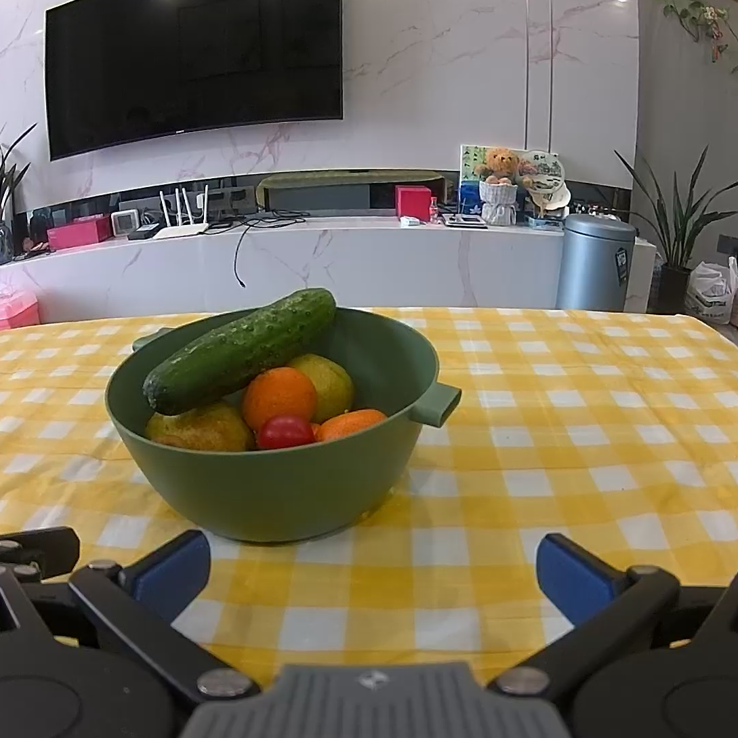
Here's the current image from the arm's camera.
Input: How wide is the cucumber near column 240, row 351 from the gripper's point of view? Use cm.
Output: 4cm.
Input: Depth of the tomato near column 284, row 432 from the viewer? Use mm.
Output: 261mm.
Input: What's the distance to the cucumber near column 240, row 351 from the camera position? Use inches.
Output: 11in.
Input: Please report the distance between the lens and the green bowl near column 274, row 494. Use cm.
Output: 23cm.
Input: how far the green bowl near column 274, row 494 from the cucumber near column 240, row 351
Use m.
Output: 0.10m.
